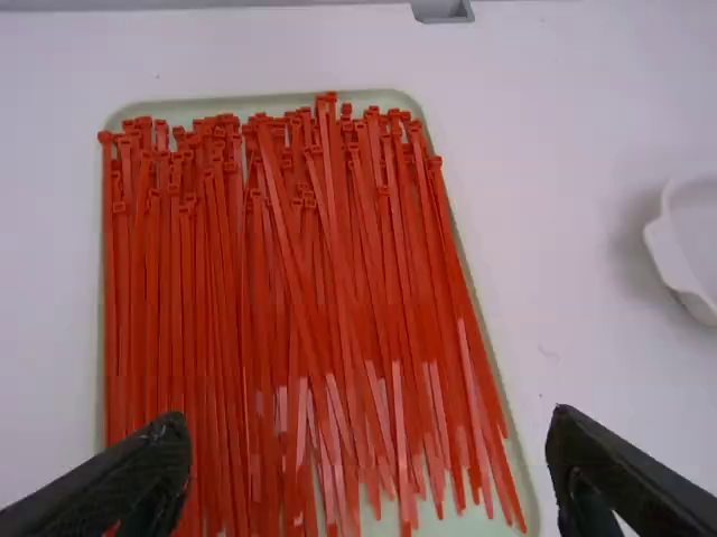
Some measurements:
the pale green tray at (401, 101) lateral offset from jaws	0.030m to the right
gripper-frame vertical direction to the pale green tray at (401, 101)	up
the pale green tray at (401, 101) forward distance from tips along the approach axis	0.351m
